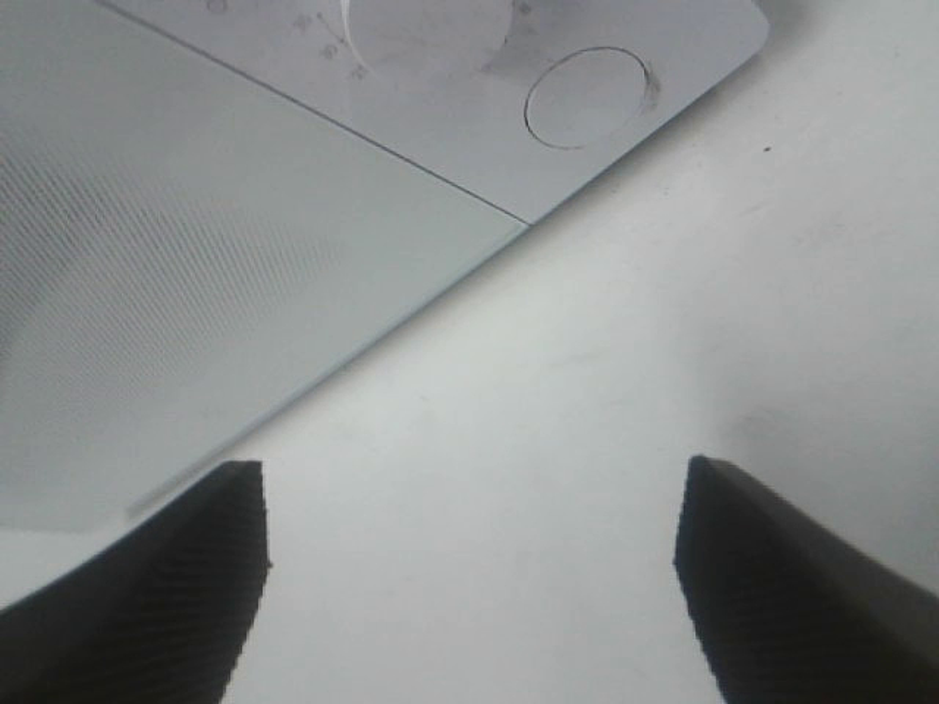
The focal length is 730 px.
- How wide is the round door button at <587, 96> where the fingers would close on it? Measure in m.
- 0.035m.
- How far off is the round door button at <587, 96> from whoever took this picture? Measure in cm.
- 21.4cm.
